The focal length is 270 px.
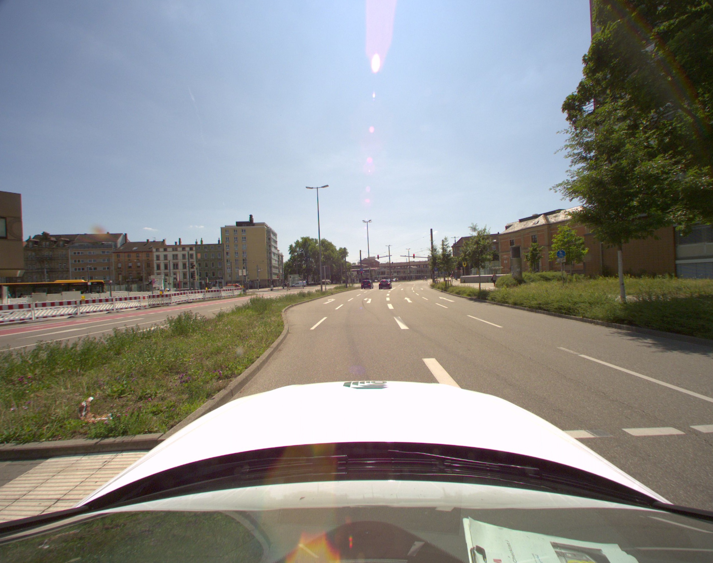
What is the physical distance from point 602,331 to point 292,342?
27.5 ft

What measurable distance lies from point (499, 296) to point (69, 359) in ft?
54.7

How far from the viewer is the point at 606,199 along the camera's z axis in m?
8.58

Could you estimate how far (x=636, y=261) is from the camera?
23.1 metres

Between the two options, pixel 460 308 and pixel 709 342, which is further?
pixel 460 308

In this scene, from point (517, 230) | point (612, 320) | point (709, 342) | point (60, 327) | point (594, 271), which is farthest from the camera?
point (517, 230)

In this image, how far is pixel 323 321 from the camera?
1023 cm

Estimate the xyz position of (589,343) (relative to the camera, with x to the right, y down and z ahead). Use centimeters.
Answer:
(515, 143, 603)

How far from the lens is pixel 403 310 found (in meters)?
13.4

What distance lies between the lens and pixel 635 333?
272 inches

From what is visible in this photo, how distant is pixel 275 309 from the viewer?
13063mm

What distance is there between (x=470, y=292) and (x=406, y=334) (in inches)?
614

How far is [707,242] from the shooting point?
19.4m

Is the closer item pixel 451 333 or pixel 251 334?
pixel 251 334

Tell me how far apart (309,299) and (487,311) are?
45.4 ft

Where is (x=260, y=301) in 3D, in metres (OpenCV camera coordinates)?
(-5.78, 1.24, 15.22)

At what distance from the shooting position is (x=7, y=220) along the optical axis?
642 inches

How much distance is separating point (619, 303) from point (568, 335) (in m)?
3.10

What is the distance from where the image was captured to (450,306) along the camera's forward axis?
14.9 m

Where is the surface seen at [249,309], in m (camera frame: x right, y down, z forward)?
(-6.17, 1.60, 14.73)

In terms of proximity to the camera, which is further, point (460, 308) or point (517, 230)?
point (517, 230)

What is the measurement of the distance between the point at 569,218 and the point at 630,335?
452cm

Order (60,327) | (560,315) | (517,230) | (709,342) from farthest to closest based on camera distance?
(517,230) > (60,327) > (560,315) > (709,342)
